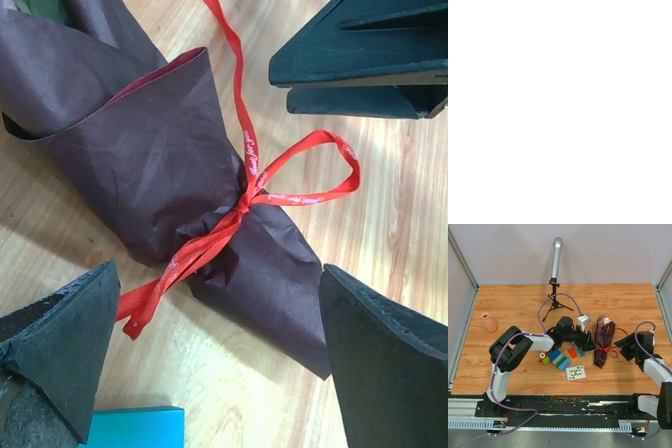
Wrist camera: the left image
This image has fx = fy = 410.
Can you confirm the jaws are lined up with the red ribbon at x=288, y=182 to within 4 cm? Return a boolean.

false

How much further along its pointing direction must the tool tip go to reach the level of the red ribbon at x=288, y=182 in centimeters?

about 10.7 cm

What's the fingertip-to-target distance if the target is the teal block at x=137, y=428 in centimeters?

about 7.5 cm

